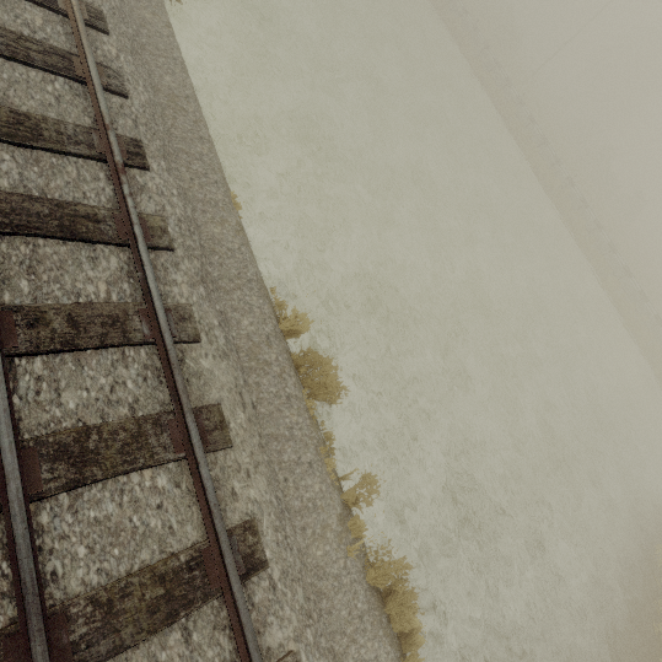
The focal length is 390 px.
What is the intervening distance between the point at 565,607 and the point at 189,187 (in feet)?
37.6

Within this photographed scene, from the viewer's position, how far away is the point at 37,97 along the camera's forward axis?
5.48 meters

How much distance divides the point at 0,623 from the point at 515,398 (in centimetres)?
1191

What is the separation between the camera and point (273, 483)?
16.1 ft

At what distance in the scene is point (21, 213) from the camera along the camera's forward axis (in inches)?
180

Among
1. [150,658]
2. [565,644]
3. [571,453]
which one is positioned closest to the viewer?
[150,658]

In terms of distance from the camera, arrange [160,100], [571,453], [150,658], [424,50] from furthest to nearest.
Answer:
1. [424,50]
2. [571,453]
3. [160,100]
4. [150,658]

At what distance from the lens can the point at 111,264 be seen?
4.95 meters

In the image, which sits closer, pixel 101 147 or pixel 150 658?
pixel 150 658

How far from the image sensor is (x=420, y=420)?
8.63 m

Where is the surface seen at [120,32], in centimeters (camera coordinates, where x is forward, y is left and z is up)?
(716, 356, 506)

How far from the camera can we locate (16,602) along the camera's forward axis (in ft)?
9.93

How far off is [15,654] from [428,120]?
72.3 feet

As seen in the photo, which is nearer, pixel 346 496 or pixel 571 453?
pixel 346 496

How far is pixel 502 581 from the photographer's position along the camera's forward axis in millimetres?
7571

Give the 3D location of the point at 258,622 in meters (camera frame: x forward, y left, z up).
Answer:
(3.96, 0.76, -3.06)

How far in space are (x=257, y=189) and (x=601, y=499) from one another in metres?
13.4

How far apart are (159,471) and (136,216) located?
10.5 feet

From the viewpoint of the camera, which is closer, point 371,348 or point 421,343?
point 371,348

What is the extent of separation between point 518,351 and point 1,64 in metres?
14.0

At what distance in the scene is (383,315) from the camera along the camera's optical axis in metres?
9.84

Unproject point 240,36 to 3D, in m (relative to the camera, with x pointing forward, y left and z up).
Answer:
(12.35, 2.67, 8.71)

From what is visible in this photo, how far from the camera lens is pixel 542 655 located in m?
7.18
